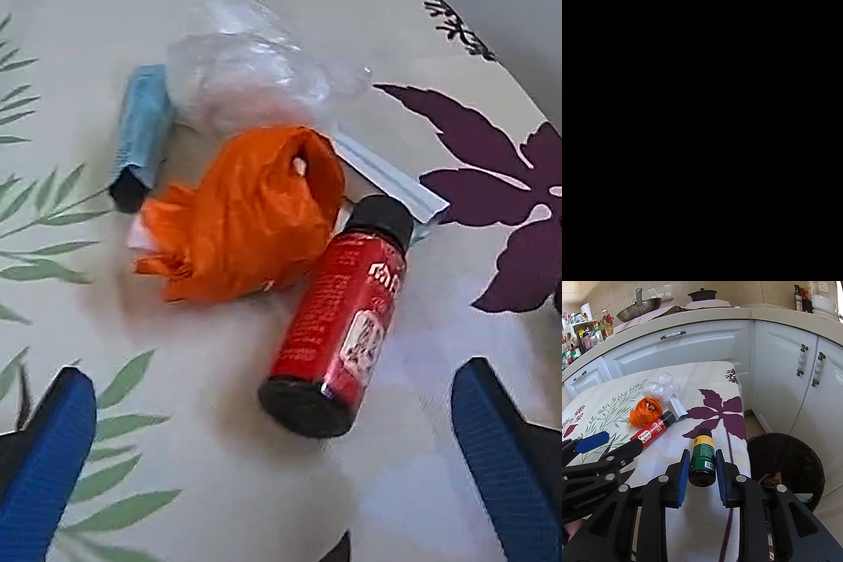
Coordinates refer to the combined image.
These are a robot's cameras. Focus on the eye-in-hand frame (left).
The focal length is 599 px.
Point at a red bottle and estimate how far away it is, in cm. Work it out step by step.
Location: (343, 321)
Endpoints: (302, 297), (386, 336)
Size in the image = √((386 − 302)² + (336 − 297)²) = 93 px
Real size ≈ 2.2 cm
Depth = focal length × real size ÷ size in the image = 599 × 2.2 ÷ 93 = 14.2 cm
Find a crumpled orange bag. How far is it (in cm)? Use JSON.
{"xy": [245, 223], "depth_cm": 14.4}
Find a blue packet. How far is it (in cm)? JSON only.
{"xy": [144, 130], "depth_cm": 19.6}
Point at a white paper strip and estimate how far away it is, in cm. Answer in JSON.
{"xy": [392, 175], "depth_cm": 19.1}
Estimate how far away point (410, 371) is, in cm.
15.3
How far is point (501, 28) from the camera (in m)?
0.621
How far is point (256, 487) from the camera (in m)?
0.129
